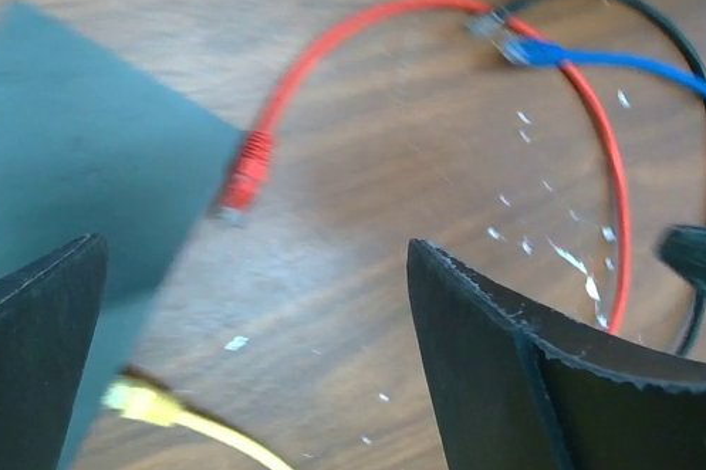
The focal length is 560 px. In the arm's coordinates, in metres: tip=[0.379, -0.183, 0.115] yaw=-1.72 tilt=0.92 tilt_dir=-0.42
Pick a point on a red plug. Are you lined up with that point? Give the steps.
Red plug: pixel (246, 181)
Spot straight below the gripper: (197, 224)
Offset right in the picture ≈ 0.024 m
Offset up in the picture ≈ 0.017 m
Picture right, in the arm's axes = (cos(yaw), sin(yaw)) = (cos(-1.72), sin(-1.72)) = (-0.149, -0.989)
Picture up, in the arm's axes = (-sin(yaw), cos(yaw)) = (0.989, -0.149)
Move = offset right × picture right + offset up × picture up = 0.024 × (-0.149, -0.989) + 0.017 × (0.989, -0.149) = (0.013, -0.026) m
New position = tip + move = (0.379, -0.183) + (0.013, -0.026) = (0.392, -0.209) m
Distance to move = √(0.013² + (-0.026)²) = 0.029 m
Lined up (within 0.02 m)? 0.029 ≥ 0.02, so no
